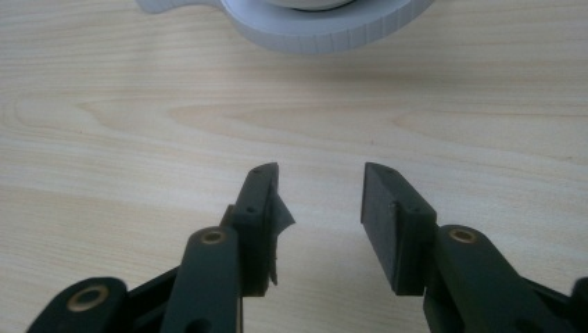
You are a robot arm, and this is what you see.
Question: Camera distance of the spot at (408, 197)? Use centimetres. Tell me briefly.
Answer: 8.0 cm, roughly.

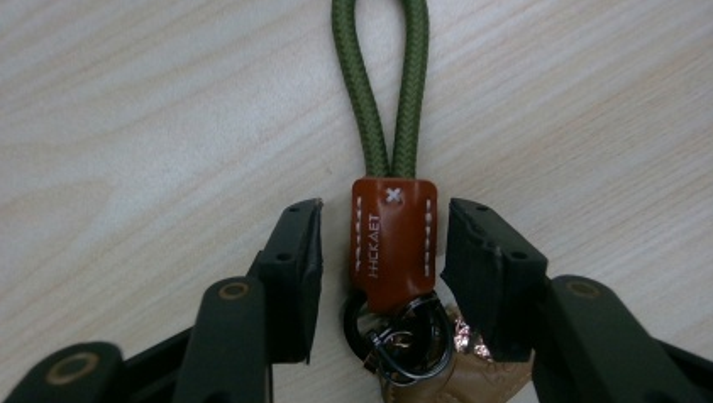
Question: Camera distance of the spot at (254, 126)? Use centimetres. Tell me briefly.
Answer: 11.6 cm, roughly.

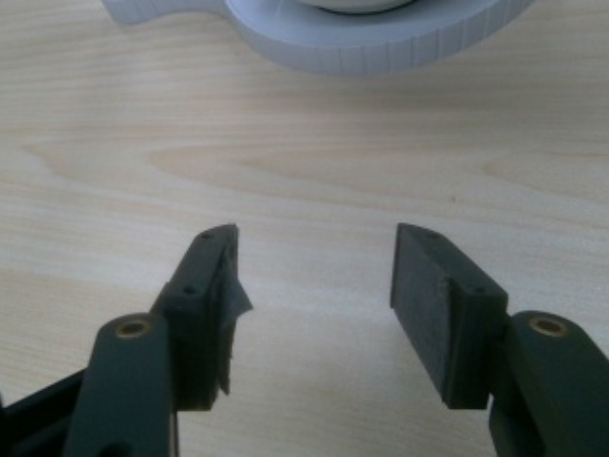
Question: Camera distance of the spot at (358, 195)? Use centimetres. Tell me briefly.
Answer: 16.1 cm, roughly.

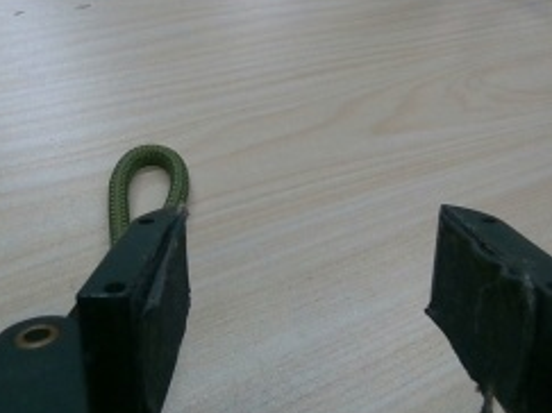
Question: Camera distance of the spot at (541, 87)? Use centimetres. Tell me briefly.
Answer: 27.2 cm, roughly.

